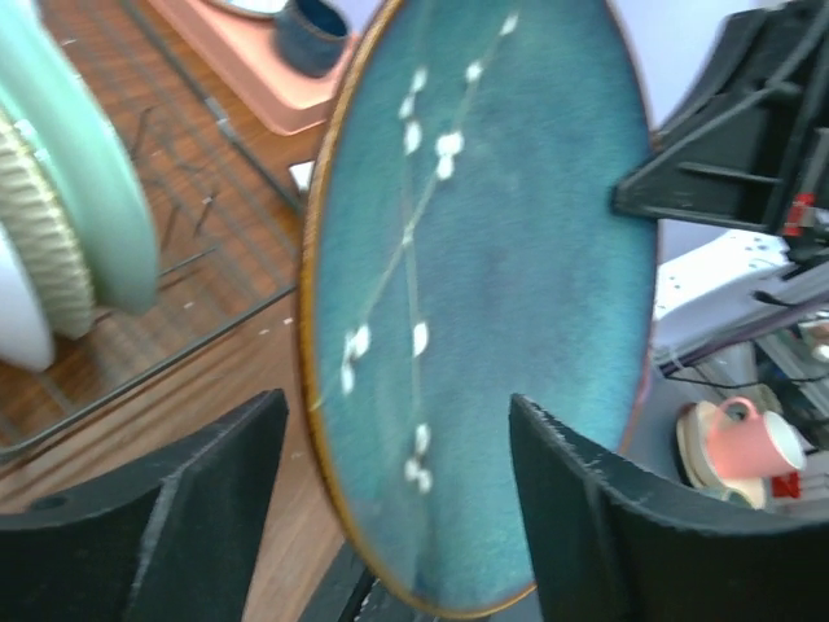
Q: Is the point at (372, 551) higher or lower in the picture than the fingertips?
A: In the picture, the point at (372, 551) appears lower than the fingertips.
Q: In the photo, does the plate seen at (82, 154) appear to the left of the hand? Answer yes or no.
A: yes
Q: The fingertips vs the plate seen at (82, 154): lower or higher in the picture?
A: In the picture, the fingertips appear lower than the plate seen at (82, 154).
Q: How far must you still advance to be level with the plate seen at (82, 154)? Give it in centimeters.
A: Looks like 12.8 cm.
